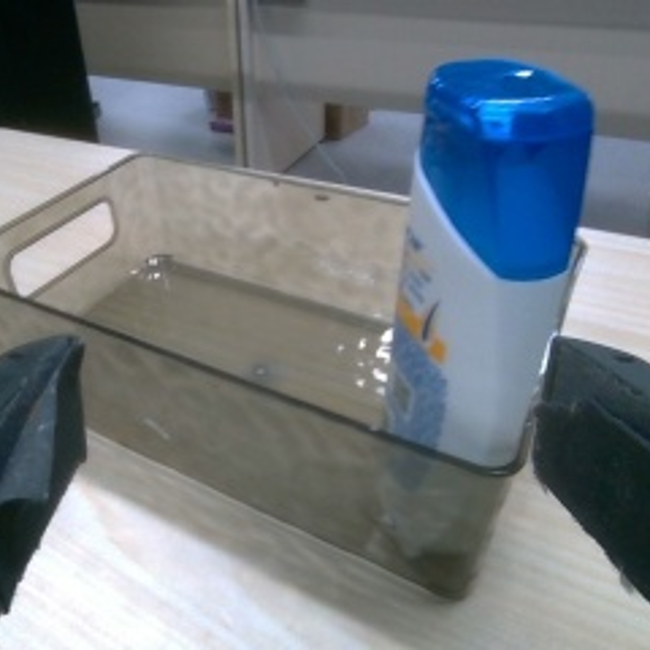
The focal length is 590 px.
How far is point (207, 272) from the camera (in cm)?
39.6
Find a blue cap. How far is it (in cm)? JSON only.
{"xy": [505, 161], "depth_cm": 13.1}
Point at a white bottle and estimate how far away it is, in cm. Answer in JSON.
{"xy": [491, 291], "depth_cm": 14.3}
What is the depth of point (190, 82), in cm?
167.3
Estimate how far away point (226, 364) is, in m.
0.323
